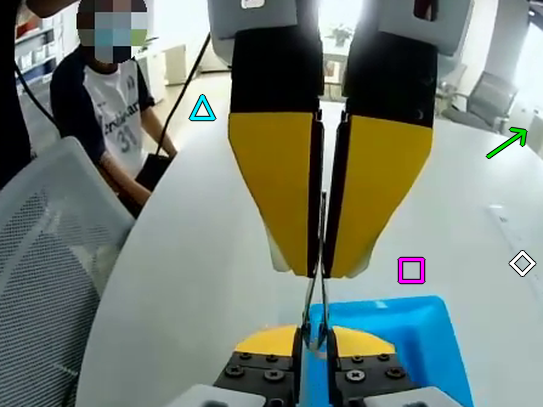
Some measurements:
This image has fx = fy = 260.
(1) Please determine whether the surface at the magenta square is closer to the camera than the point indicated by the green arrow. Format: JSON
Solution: {"value": true}
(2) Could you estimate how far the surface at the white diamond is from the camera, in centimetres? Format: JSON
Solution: {"value_cm": 23.9}
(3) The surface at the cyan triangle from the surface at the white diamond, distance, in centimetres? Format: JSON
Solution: {"value_cm": 301.0}
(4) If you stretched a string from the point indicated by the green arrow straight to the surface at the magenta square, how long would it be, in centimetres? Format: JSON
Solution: {"value_cm": 301.3}
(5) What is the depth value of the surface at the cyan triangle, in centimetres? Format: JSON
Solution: {"value_cm": 274.0}
